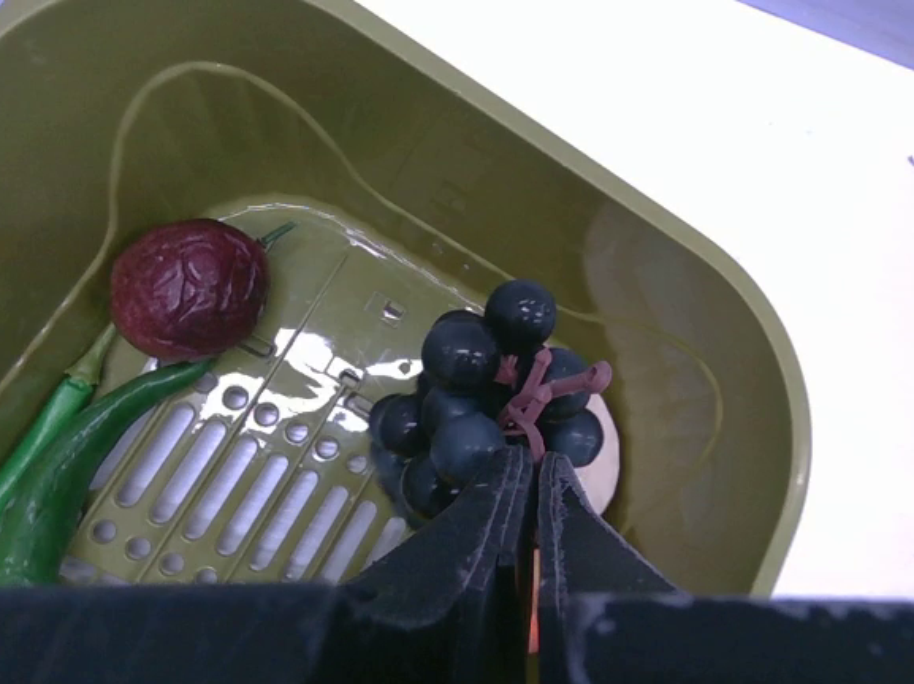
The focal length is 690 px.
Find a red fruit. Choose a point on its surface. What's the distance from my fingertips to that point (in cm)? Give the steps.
Where the fingertips would meet: at (537, 464), depth ≈ 14.9 cm
Red fruit: at (192, 269), depth ≈ 27.2 cm
Ahead = object depth − fingertip depth = 27.2 − 14.9 = 12.3 cm
Right of the fingertips ≈ -14.2 cm
Down from the fingertips ≈ -6.4 cm
Distance = √(ahead² + right² + down²) = √(12.3² + (-14.2)² + (-6.4)²) = 19.8 cm
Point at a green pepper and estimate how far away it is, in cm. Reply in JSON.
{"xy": [19, 558], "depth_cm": 26.3}
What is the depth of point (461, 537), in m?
0.09
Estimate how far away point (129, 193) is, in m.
0.27
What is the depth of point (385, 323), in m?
0.34
